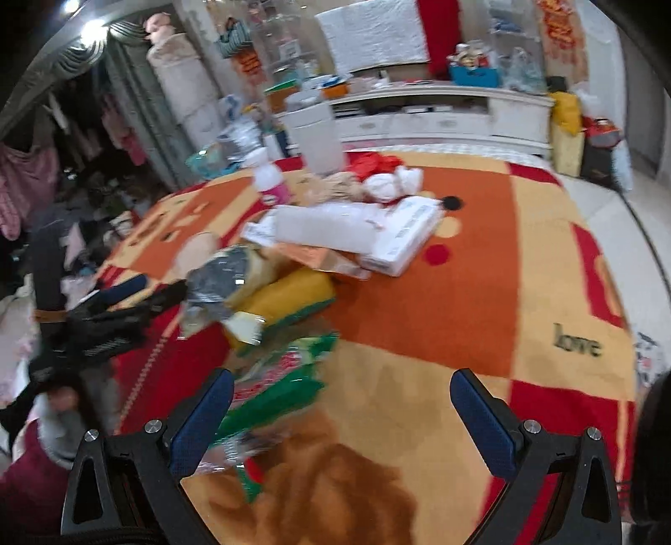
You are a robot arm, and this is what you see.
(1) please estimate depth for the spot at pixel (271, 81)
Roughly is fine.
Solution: about 155 cm
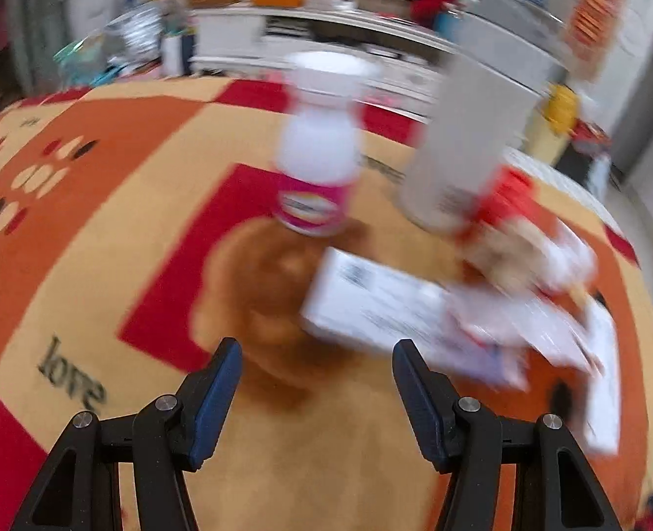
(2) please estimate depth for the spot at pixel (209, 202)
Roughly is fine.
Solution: about 20 cm
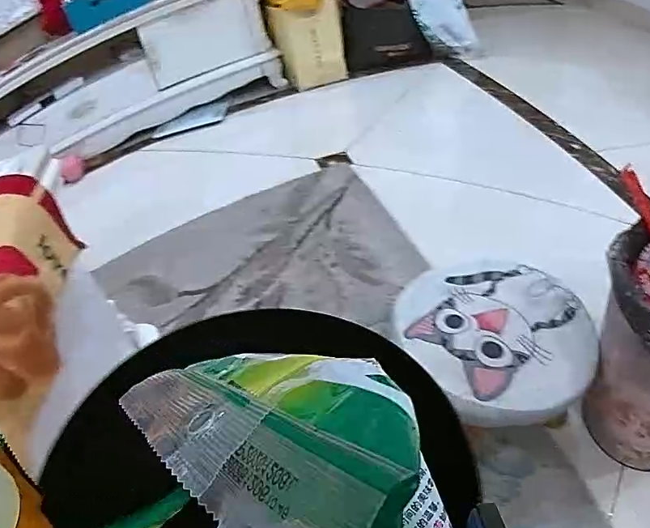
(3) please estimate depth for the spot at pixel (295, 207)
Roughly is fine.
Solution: about 117 cm
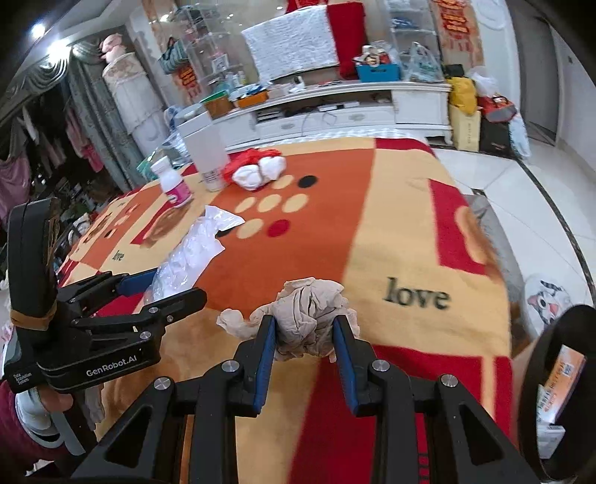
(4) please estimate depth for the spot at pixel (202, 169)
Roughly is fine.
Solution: about 37 cm
